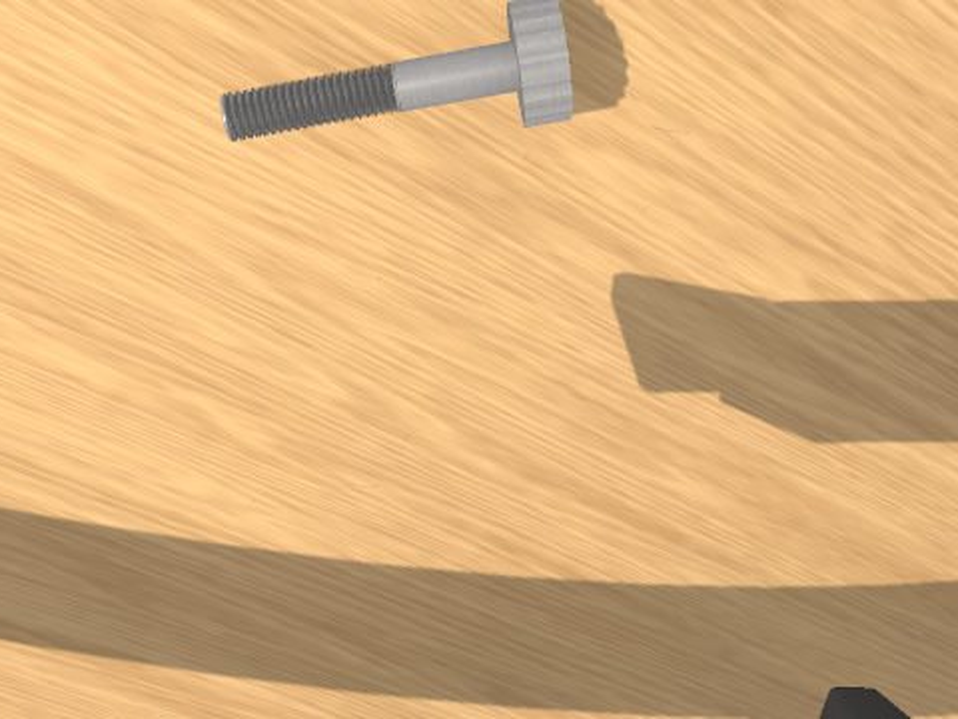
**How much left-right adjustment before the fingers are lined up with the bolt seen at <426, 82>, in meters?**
0.012 meters to the right

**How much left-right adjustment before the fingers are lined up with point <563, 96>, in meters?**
0.042 meters to the right

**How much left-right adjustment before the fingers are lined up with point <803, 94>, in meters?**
0.108 meters to the right

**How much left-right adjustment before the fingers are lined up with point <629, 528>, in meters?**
0.086 meters to the right

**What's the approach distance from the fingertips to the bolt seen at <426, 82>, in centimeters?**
16.4 centimeters

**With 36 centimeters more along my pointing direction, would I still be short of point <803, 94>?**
no

